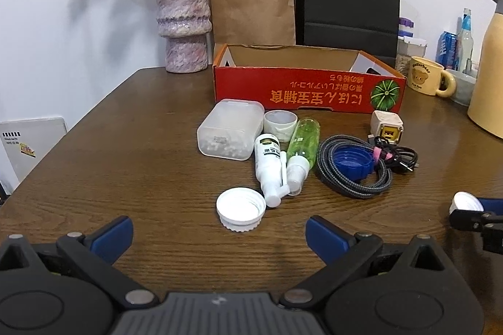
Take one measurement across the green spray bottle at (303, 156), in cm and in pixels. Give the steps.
Real size ≈ 3.1 cm
Opposite edges: (286, 154), (315, 159)
Size in the image = √((315 − 286)² + (159 − 154)²) = 29 px
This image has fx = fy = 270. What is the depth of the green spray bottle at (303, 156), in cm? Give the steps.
Distance = focal length × real size / size in the image = 270 × 3.1 / 29 = 28.9 cm
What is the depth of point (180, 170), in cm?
29.7
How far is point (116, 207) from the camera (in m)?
0.248
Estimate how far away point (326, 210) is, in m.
0.231
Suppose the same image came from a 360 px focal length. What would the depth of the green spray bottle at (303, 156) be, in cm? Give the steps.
Distance = focal length × real size / size in the image = 360 × 3.1 / 29 = 38.5 cm
